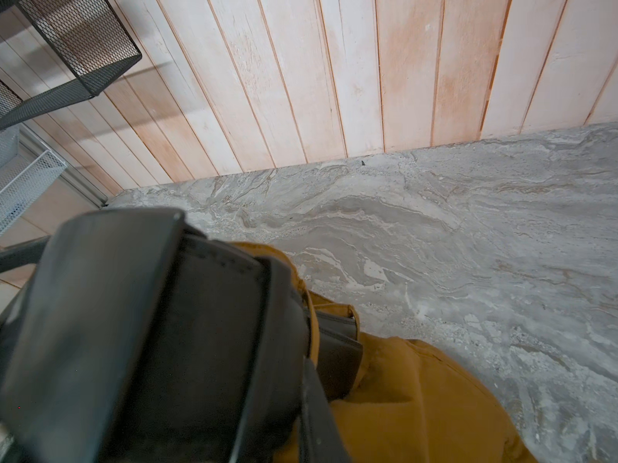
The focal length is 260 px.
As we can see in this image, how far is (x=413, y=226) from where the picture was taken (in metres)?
0.361

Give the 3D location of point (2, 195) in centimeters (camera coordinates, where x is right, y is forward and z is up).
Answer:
(-64.0, 48.4, 6.9)

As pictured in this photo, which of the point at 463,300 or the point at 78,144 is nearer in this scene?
the point at 463,300

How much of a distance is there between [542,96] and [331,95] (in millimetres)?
275

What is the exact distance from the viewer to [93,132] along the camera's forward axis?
538mm

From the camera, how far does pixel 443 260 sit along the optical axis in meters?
0.324

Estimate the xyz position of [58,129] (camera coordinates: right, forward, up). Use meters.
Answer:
(-0.578, 0.546, 0.220)

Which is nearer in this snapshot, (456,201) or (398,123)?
(456,201)

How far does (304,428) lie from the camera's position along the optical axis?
66 millimetres

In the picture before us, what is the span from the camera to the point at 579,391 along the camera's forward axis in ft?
0.765

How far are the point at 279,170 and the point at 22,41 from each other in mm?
487

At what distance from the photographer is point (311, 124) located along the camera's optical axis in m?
0.453

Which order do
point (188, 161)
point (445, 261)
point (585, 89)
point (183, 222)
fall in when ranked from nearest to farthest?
point (183, 222)
point (445, 261)
point (585, 89)
point (188, 161)

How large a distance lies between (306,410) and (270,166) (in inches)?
19.80

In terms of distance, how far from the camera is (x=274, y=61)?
38.7 cm

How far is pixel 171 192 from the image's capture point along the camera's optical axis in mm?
600

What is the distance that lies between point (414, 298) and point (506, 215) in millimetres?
152
